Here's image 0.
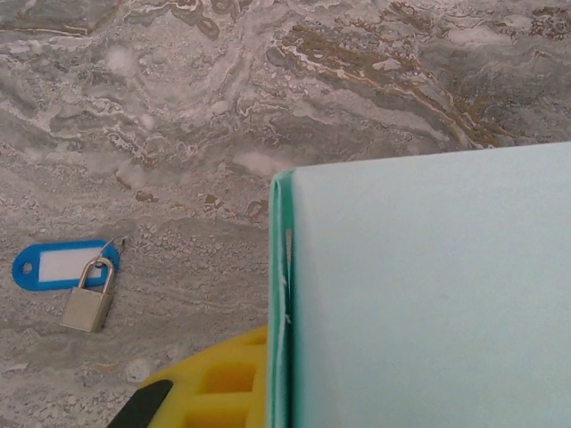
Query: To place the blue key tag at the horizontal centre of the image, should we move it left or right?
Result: right
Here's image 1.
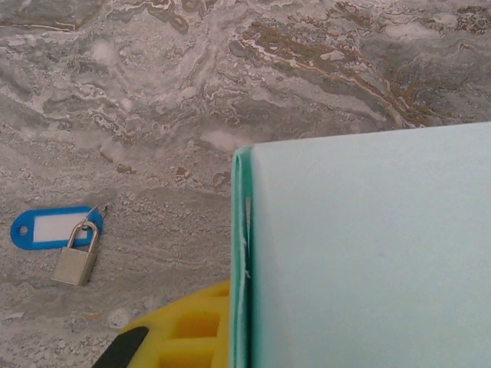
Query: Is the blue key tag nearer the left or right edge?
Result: left
